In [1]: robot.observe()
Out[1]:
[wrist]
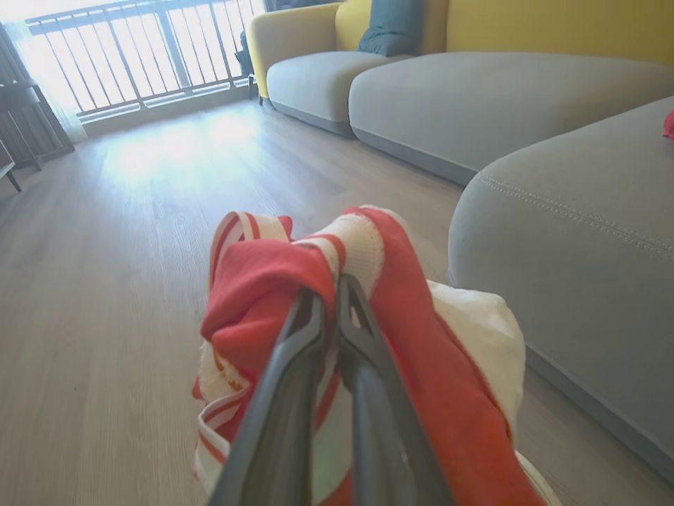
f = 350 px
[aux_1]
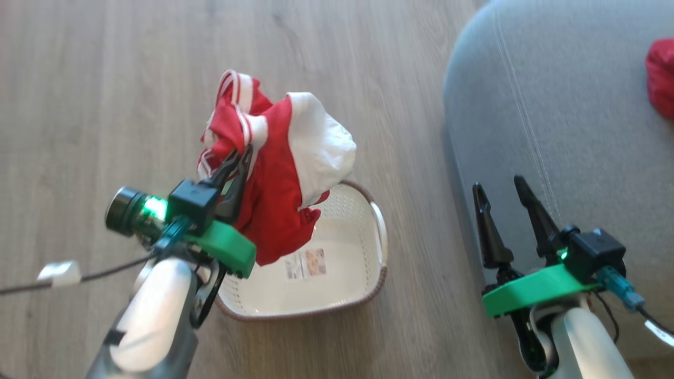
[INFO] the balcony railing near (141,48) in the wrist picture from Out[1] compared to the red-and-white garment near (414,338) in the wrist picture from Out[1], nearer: The red-and-white garment
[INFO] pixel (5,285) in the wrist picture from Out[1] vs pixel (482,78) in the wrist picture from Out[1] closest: Pixel (482,78) in the wrist picture from Out[1]
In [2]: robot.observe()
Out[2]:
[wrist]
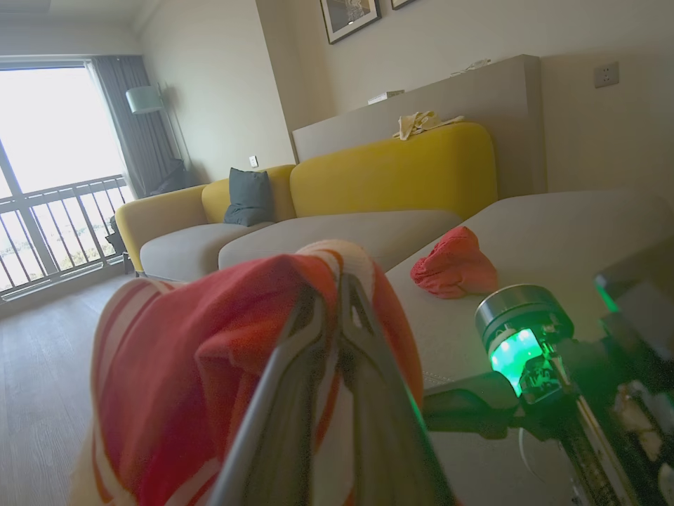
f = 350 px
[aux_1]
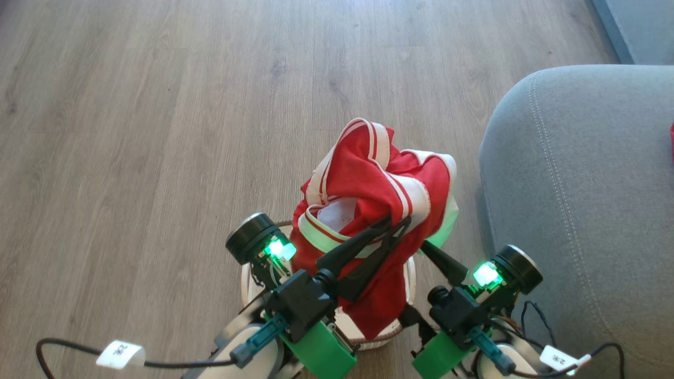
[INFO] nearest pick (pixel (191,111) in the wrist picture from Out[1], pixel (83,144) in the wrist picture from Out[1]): Pixel (83,144) in the wrist picture from Out[1]
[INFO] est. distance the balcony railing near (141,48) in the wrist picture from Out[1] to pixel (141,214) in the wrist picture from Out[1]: 2.20 m
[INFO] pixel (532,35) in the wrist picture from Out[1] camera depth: 1.24 m
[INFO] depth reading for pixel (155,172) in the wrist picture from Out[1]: 1.81 m
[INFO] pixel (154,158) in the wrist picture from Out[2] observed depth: 3.26 m
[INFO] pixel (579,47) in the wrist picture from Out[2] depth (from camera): 1.30 m
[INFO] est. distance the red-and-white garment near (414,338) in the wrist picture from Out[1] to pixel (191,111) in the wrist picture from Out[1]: 3.49 m
